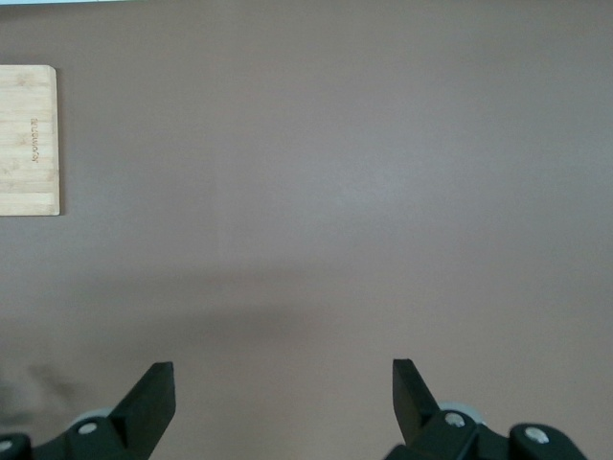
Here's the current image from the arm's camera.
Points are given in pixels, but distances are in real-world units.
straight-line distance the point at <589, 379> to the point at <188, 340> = 671 mm
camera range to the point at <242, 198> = 606 mm
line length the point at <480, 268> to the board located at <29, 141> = 761 mm
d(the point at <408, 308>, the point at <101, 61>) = 645 mm
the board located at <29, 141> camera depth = 592 mm
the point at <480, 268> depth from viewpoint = 606 mm
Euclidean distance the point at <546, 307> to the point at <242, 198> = 531 mm
